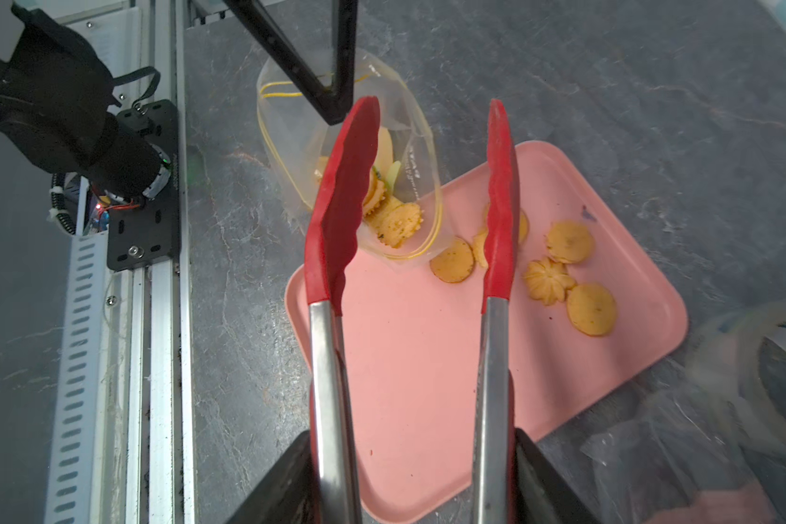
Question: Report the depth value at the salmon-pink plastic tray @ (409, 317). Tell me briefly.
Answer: The camera is separated from the salmon-pink plastic tray @ (409, 317) by 29.0 centimetres.

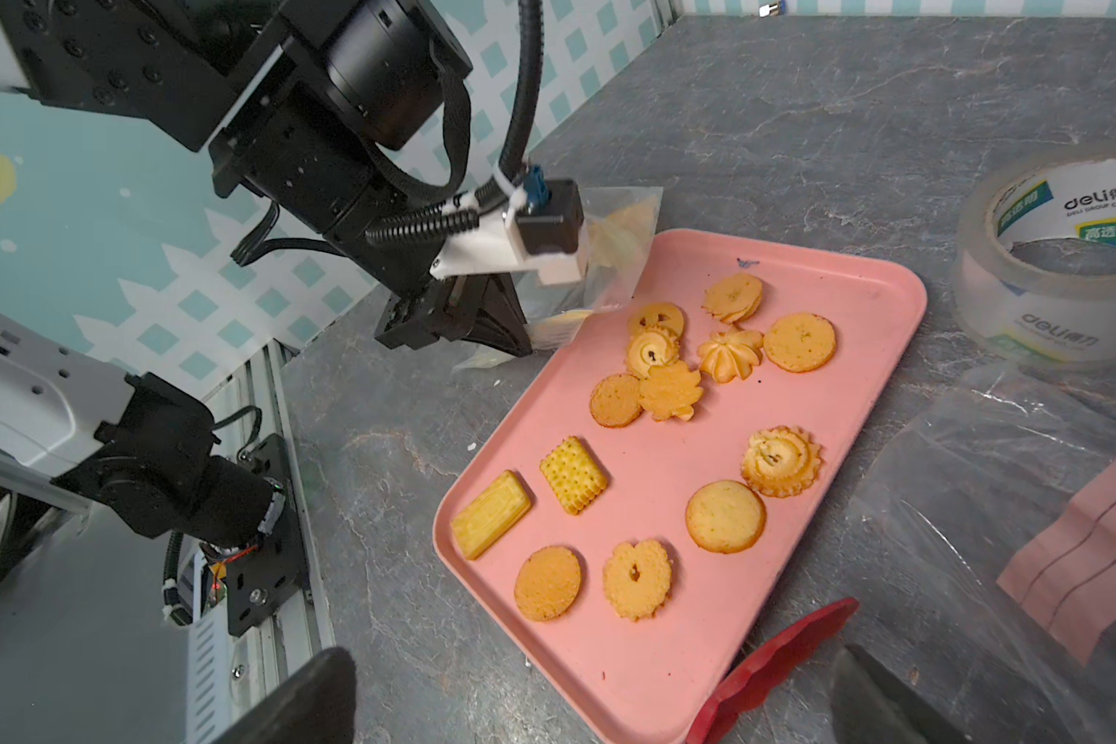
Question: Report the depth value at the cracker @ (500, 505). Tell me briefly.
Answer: The camera is separated from the cracker @ (500, 505) by 33.6 centimetres.

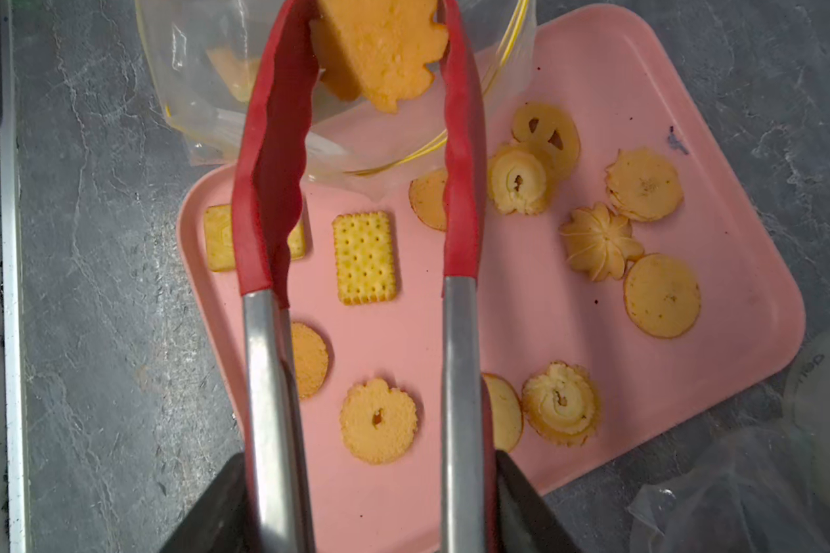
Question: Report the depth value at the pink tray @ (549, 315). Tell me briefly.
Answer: The camera is separated from the pink tray @ (549, 315) by 25.1 centimetres.

